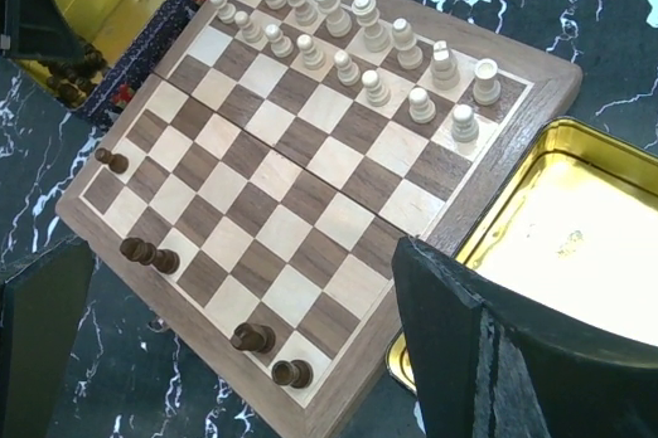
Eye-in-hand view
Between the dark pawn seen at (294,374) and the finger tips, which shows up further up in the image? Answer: the finger tips
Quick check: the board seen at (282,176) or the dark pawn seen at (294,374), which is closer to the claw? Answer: the dark pawn
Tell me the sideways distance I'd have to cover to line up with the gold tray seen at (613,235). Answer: right: 206 millimetres
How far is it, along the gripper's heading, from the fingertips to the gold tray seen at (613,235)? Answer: 91 millimetres
